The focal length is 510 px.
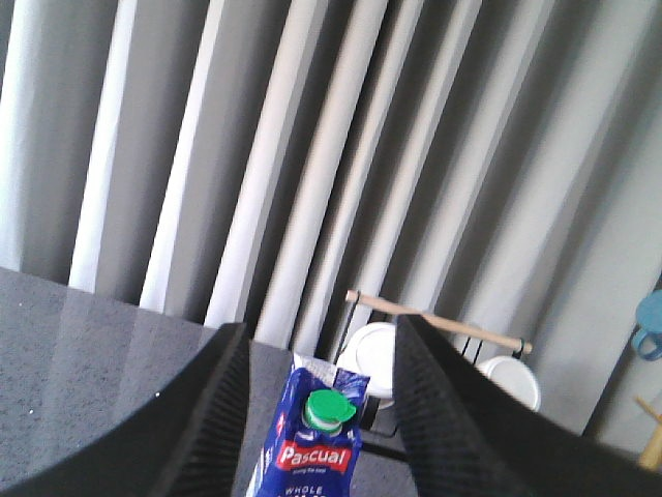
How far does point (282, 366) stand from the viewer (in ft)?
2.51

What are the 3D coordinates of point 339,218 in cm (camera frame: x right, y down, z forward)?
(1.2, -1.0, 75.8)

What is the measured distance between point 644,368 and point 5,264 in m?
1.03

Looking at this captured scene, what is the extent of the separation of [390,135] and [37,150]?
1.722ft

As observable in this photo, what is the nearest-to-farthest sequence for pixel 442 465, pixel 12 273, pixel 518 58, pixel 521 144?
pixel 442 465, pixel 518 58, pixel 521 144, pixel 12 273

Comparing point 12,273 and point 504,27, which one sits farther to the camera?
point 12,273

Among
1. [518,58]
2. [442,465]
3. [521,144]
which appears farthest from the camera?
[521,144]

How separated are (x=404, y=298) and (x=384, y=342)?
22.3cm

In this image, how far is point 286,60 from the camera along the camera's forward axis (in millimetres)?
699

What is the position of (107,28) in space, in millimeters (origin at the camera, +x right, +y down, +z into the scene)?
(-330, -290, 752)

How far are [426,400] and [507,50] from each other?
69.3 cm

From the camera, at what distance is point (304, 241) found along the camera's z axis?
0.77m

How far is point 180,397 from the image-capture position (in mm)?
82

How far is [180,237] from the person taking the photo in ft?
2.55

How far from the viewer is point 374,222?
2.520ft

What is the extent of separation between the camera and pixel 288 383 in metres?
0.40

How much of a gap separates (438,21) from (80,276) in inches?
25.91

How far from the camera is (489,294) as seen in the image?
2.549ft

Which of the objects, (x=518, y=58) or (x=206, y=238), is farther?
(x=206, y=238)

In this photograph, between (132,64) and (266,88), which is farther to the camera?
(266,88)

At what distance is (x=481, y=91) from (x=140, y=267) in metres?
0.60

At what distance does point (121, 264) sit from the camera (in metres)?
0.82

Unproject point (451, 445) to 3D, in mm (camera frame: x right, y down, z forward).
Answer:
(19, 34, 80)
